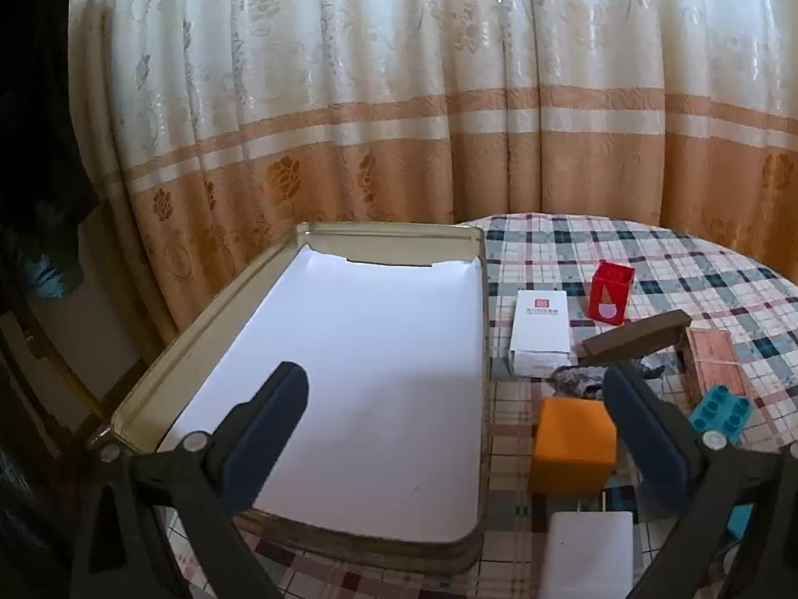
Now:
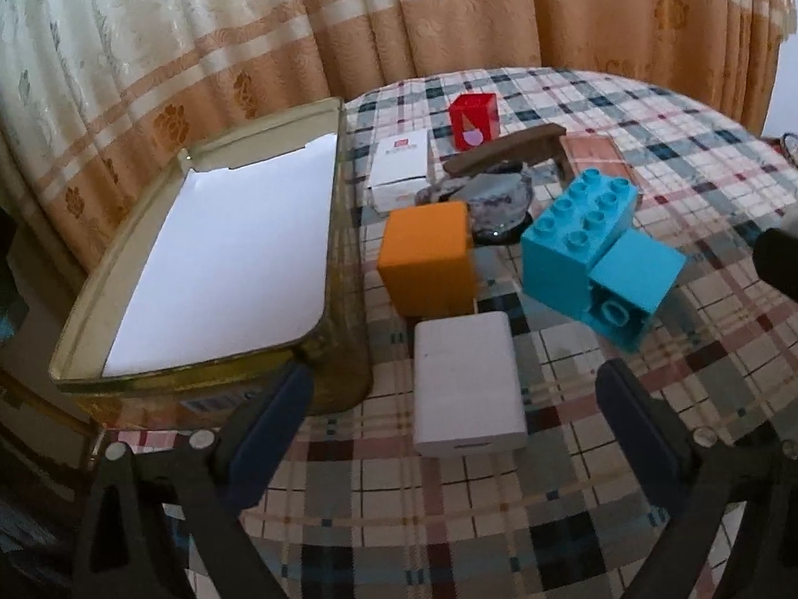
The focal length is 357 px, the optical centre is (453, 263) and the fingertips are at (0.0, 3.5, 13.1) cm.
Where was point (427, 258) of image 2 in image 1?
[579, 459]
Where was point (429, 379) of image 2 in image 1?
[559, 564]
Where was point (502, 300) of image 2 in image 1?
[620, 491]
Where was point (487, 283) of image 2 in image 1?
[610, 474]
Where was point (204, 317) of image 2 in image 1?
[313, 430]
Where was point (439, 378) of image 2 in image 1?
[567, 565]
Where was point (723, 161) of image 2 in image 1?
out of view
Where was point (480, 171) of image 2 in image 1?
[616, 356]
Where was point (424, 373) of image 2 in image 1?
[555, 559]
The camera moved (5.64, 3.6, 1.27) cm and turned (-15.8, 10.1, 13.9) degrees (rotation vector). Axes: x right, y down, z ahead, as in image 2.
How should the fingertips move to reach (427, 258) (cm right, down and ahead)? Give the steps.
Same point in image 1: (579, 459)
Lens distortion: too large to triangulate
Depth by eye ≈ 14.8 cm
Right of the camera = (x - centre x) * depth / focal length = (427 - 453) * 14.8 / 357 = -1.1 cm
Down from the camera = (y - centre y) * depth / focal length = (258 - 263) * 14.8 / 357 = -0.2 cm
From the fingertips = (right, down, depth) - fingertips = (-1.1, -0.2, 14.8) - (0.0, 3.5, 13.1) = (-1.1, -3.7, 1.7) cm
Would closing now pinch that exact spot? no
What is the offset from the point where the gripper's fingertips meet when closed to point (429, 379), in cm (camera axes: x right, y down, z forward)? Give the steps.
Same point in image 1: (559, 564)
Lens distortion: too large to triangulate
Depth by eye ≈ 12.6 cm
Right of the camera = (x - centre x) * depth / focal length = (429 - 453) * 12.6 / 357 = -0.8 cm
Down from the camera = (y - centre y) * depth / focal length = (379 - 263) * 12.6 / 357 = 4.1 cm
From the fingertips = (right, down, depth) - fingertips = (-0.8, 4.1, 12.6) - (0.0, 3.5, 13.1) = (-0.8, 0.6, -0.5) cm
Would closing now pinch that exact spot? yes
